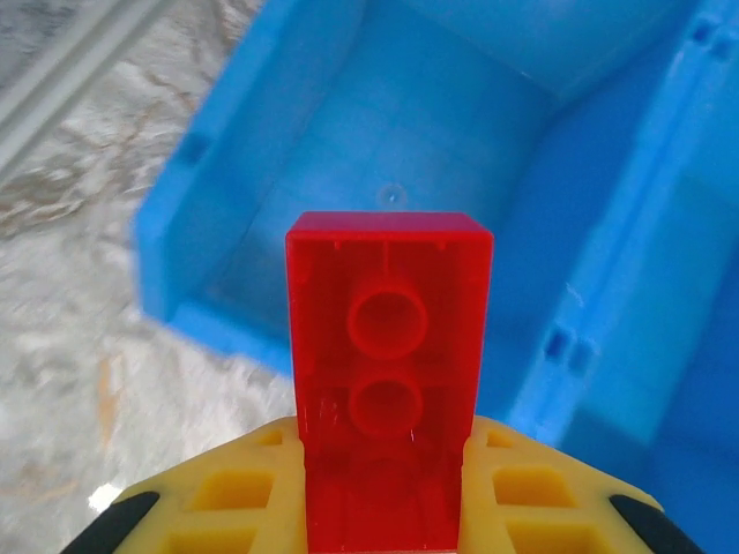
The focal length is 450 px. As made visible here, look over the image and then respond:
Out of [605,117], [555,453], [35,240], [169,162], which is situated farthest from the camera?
[35,240]

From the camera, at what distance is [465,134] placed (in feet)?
0.896

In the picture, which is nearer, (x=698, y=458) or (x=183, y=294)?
(x=183, y=294)

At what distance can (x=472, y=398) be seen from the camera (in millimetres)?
77

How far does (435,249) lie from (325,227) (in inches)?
0.69

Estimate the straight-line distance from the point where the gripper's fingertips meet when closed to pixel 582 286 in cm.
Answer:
10.6

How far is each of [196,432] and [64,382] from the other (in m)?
0.075

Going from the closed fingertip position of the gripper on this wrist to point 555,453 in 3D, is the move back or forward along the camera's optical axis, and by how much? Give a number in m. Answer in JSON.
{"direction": "back", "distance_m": 0.019}

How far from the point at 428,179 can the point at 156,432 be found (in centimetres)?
20.9

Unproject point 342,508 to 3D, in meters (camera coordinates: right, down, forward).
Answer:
(-0.006, 0.040, 0.079)

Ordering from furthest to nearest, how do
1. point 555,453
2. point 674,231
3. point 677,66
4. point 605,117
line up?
point 674,231 → point 605,117 → point 677,66 → point 555,453

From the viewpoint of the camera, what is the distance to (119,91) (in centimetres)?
25.1

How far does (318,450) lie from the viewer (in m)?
0.077

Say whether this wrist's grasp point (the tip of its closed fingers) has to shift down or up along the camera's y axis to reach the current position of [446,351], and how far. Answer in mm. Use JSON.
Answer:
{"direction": "up", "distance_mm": 23}

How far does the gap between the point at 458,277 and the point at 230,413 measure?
21.7cm

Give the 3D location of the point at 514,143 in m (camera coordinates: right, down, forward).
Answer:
(0.085, -0.082, 0.277)

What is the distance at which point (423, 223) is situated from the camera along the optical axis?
7.5cm

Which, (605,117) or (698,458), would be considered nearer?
(605,117)

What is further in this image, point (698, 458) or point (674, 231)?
point (674, 231)

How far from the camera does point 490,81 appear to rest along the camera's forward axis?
276 millimetres

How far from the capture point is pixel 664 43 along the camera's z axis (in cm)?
18.5

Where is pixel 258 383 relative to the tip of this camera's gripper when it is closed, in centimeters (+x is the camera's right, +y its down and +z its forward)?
(-6.7, 2.5, 16.1)

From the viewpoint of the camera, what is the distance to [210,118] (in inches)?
5.84

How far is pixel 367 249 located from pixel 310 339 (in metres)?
0.018

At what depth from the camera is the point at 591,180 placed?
18.7 centimetres

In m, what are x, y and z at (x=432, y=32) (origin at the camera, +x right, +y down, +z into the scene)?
(0.035, -0.149, 0.273)

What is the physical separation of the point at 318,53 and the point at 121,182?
0.131 meters
